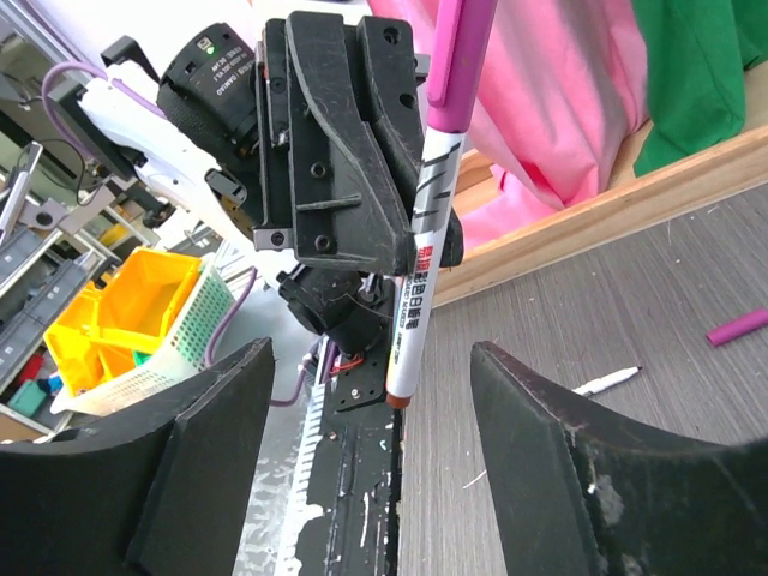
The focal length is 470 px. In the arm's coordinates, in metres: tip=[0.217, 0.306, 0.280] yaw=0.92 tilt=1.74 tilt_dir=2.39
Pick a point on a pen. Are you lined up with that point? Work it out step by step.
Pen: pixel (465, 21)
Going straight down, the gripper lands at: (394, 377)
Error right in the picture ≈ 0.064 m
Error up in the picture ≈ 0.011 m
Picture right, in the arm's axes = (cos(yaw), sin(yaw)) = (cos(0.92), sin(0.92)) = (0.606, 0.796)
Picture up, in the arm's axes = (-sin(yaw), cos(yaw)) = (-0.796, 0.606)
Move = error right × picture right + error up × picture up = 0.064 × (0.606, 0.796) + 0.011 × (-0.796, 0.606) = (0.030, 0.058) m
Goal = tip + move = (0.217, 0.306) + (0.030, 0.058) = (0.247, 0.364) m
Length of the move = √(0.030² + 0.058²) = 0.065 m
Lined up (within 0.02 m)? 0.065 ≥ 0.02, so no
